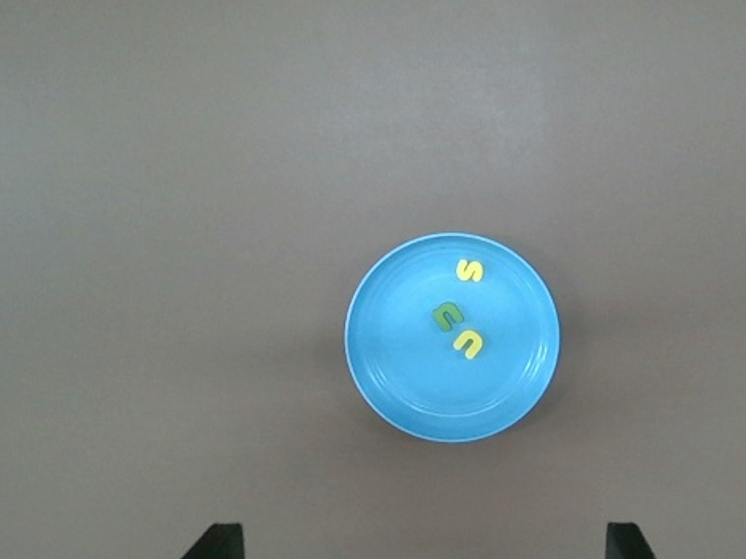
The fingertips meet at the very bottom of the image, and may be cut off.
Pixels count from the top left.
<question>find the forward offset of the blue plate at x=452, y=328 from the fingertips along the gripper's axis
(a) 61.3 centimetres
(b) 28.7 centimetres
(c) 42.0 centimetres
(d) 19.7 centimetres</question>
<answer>(c)</answer>
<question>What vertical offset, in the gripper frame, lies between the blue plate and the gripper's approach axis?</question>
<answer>0.3 centimetres up.</answer>
